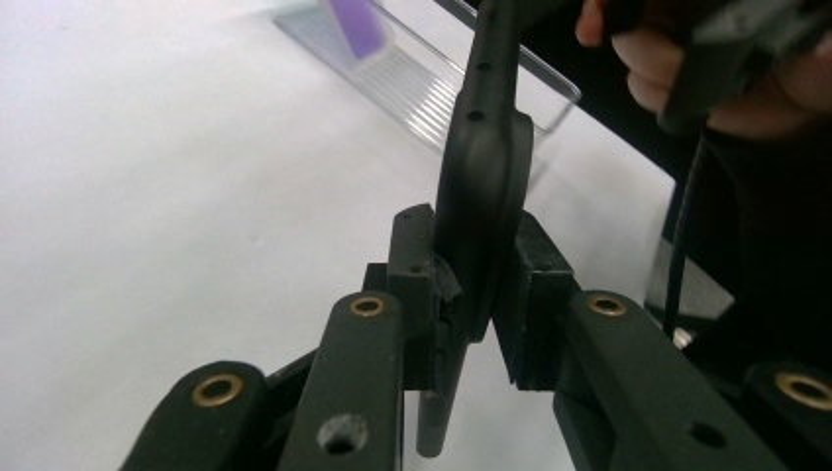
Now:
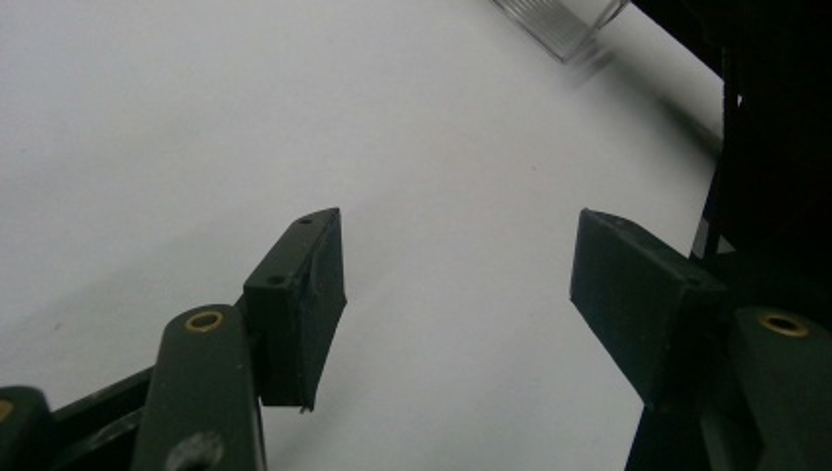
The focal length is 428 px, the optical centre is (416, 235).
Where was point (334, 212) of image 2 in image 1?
on the gripper
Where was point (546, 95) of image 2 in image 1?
hidden
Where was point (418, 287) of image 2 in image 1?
out of view
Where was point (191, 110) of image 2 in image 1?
[108, 374]
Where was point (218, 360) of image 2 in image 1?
on the gripper
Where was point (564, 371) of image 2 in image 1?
out of view
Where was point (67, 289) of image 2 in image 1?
out of view
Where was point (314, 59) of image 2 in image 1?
[237, 270]
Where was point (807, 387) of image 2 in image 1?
on the gripper
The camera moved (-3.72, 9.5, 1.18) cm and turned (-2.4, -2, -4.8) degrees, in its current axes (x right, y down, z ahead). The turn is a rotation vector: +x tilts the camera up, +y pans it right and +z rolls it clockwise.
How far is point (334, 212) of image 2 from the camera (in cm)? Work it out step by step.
Same point in image 1: it moves with the camera, so can't triangulate
Depth ≈ 10.4 cm
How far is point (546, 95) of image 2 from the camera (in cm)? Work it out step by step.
Same point in image 1: hidden, so can't triangulate
Depth ≈ 30.7 cm
